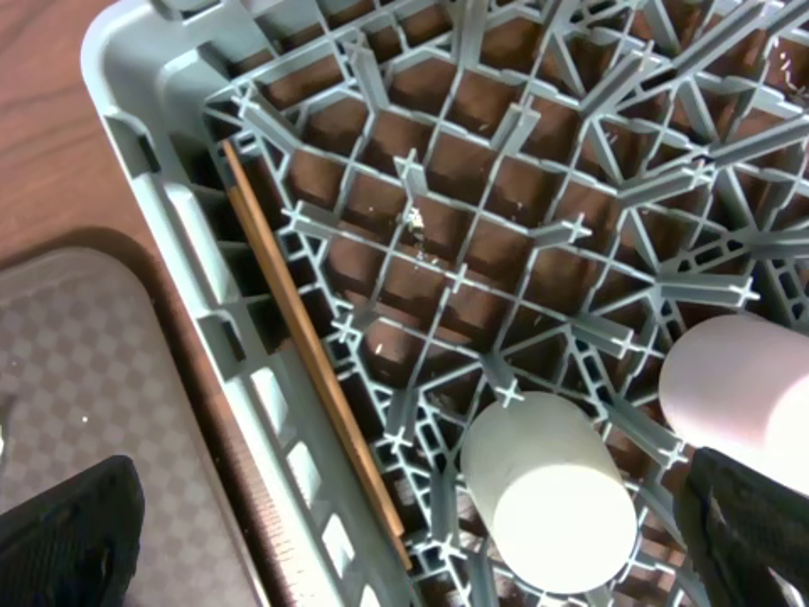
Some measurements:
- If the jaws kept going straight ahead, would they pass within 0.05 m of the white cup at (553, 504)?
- no
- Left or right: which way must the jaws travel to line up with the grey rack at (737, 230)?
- right
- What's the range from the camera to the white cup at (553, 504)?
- approximately 0.220 m
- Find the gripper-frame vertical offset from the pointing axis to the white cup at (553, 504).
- down: 0.095 m
